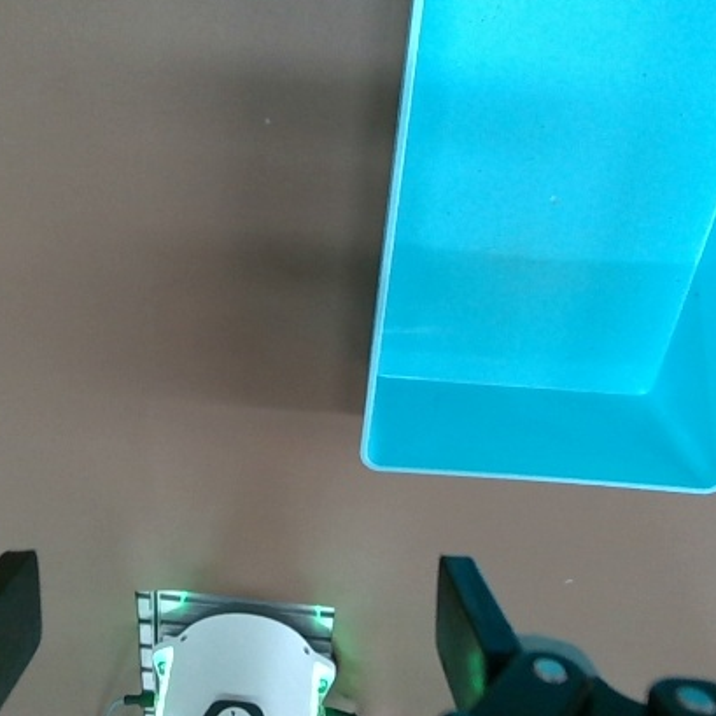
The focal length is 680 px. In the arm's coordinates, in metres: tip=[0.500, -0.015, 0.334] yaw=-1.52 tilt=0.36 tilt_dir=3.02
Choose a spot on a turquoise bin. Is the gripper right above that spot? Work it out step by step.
Turquoise bin: pixel (618, 193)
Where the gripper would land: (298, 192)
Error right in the picture ≈ 0.215 m
Error up in the picture ≈ 0.002 m
Picture right, in the arm's axes = (cos(yaw), sin(yaw)) = (cos(-1.52), sin(-1.52)) = (0.051, -0.999)
Picture up, in the arm's axes = (-sin(yaw), cos(yaw)) = (0.999, 0.051)
Move = error right * picture right + error up * picture up = 0.215 * (0.051, -0.999) + 0.002 * (0.999, 0.051) = (0.013, -0.215) m
Target = tip + move = (0.500, -0.015) + (0.013, -0.215) = (0.513, -0.230) m
Length of the move = sqrt(0.013^2 + (-0.215)^2) = 0.215 m
Lined up (within 0.02 m)? 0.215 >= 0.02, so no
